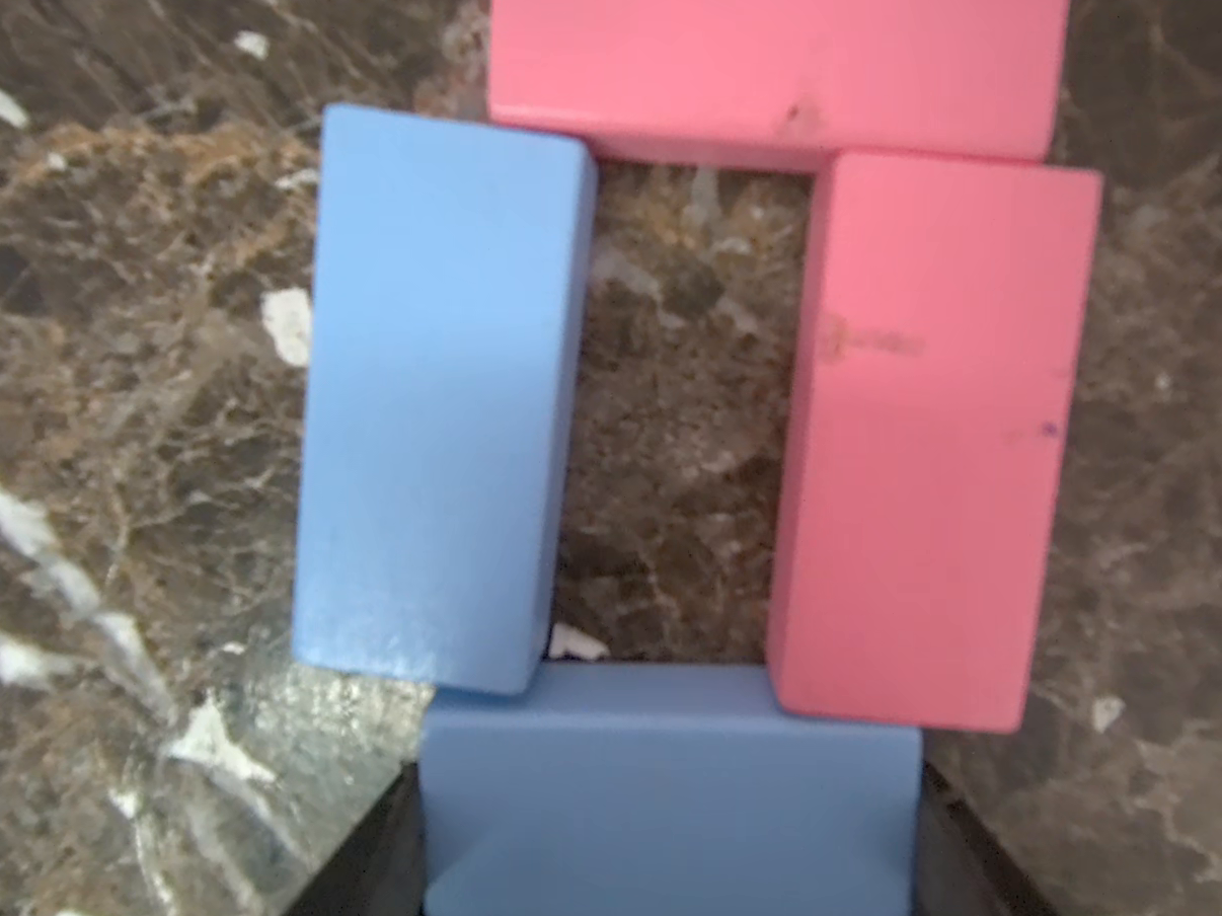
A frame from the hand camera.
(1) depth of the blue block at x=451, y=257
Measure in cm.
Solution: 7.5
(2) Determine the physical width of the blue block at x=451, y=257. Measure in cm.
Solution: 3.0
(3) 1.5 centimeters: is the red block at x=950, y=245 wider than that? True or false?
Solution: True
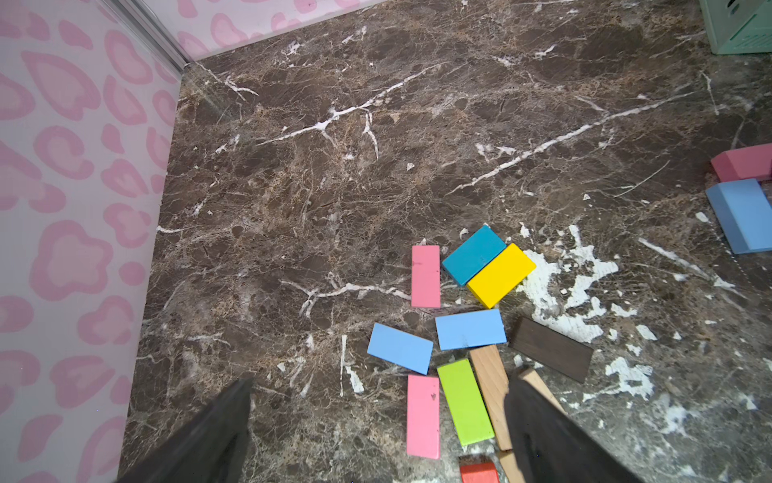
(4) depth of the light blue block at x=473, y=329
Measure in cm.
Solution: 25.3
(5) Determine the physical width of the green block at x=456, y=378. Measure in cm.
Solution: 2.9
(6) 5 centimeters: is the pink block at x=422, y=384 wider than that? True or false?
Solution: False
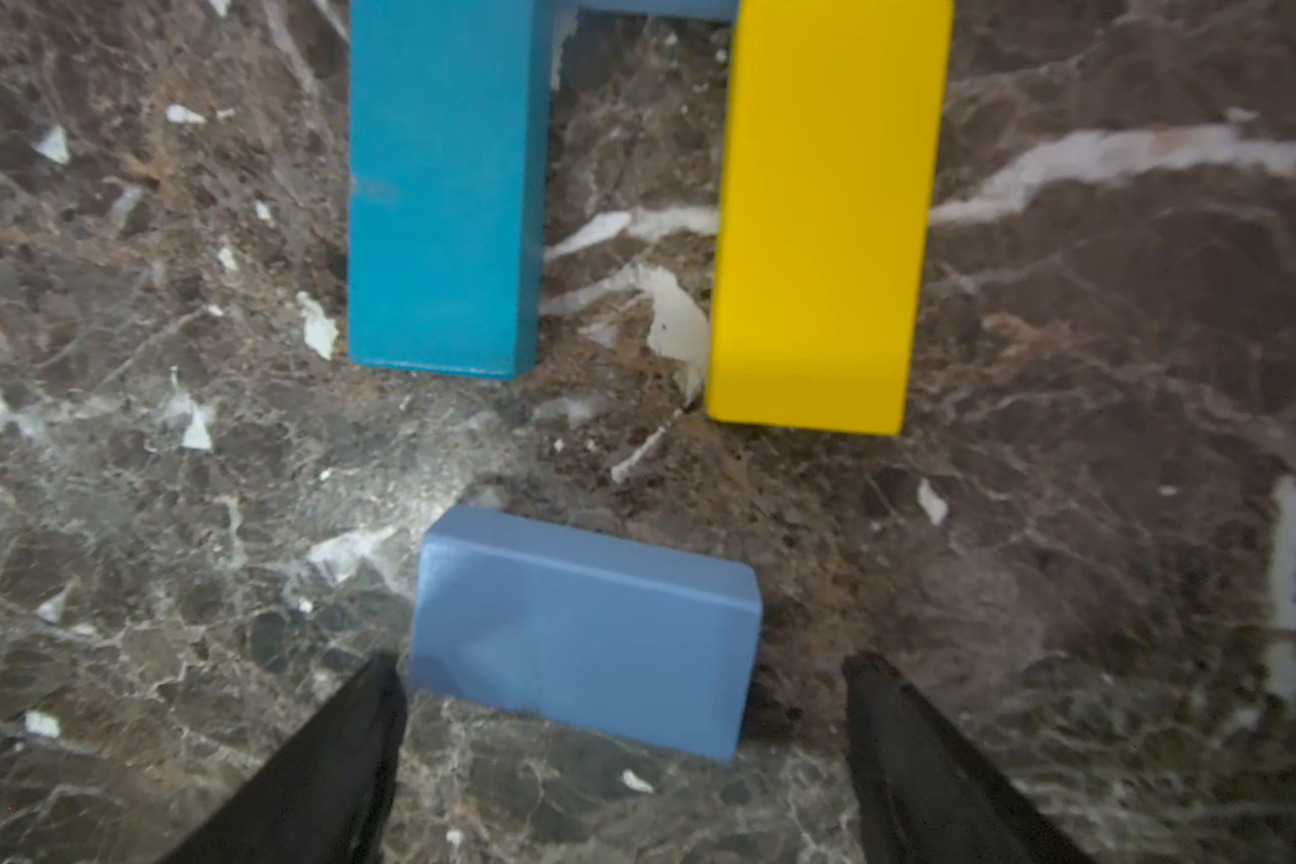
(7) depth of the light blue end block at x=596, y=632
Measure in cm.
Solution: 9.5
